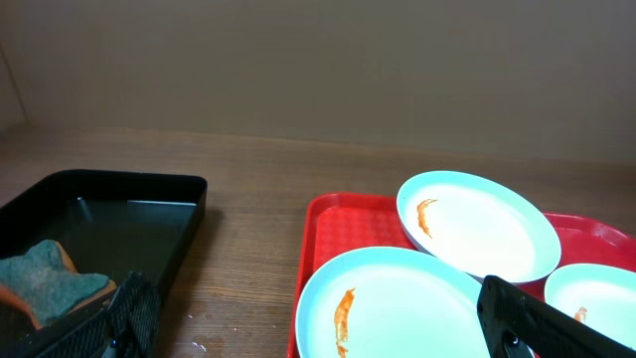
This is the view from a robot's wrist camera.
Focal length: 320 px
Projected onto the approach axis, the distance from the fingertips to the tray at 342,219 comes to 0.272 metres.
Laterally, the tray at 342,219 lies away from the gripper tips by 0.030 metres to the right.
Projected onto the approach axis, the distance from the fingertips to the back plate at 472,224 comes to 0.269 metres.
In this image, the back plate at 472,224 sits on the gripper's right.
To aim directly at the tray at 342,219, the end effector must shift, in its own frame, down.
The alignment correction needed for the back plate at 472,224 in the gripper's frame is 0.194 metres to the right and 0.156 metres down.
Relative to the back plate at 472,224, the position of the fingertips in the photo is lower.
